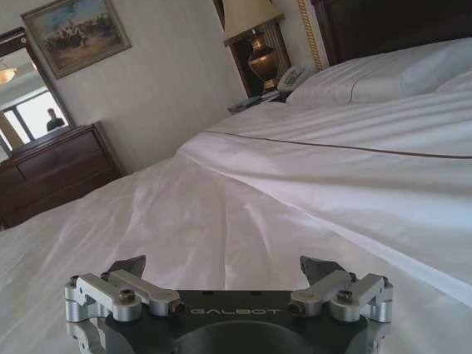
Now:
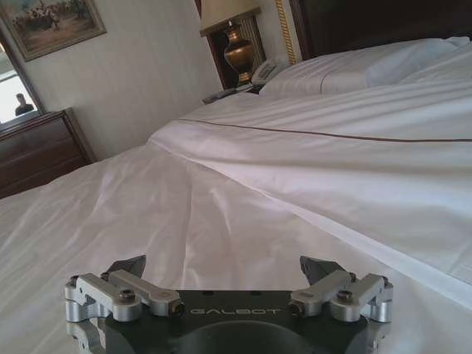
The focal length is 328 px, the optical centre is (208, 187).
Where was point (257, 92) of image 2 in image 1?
[284, 101]
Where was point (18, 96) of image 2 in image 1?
[49, 111]
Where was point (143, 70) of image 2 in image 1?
[168, 81]
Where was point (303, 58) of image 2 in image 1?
[330, 63]
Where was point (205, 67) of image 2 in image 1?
[228, 75]
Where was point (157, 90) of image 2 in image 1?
[182, 100]
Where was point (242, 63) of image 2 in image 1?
[267, 70]
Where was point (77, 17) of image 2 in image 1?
[104, 33]
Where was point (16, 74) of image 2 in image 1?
[47, 90]
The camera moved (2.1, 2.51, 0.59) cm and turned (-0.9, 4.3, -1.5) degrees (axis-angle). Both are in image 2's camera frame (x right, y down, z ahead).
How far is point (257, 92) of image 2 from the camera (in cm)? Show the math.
Same point in image 1: (284, 101)
Lens distortion: small
Corrected for the turn = (284, 101) rotated by (0.9, -4.3, 1.5) degrees = (261, 98)
Shift in y = 98 - 92 = 6 px, too small to triangulate
Estimated depth ≈ 188.0 cm
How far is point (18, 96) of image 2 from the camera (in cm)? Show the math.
Same point in image 1: (49, 111)
Lens distortion: small
Corrected for the turn = (49, 111) rotated by (0.9, -4.3, 1.5) degrees = (19, 98)
Shift in y = 98 - 96 = 2 px, too small to triangulate
Estimated depth ≈ 302.6 cm
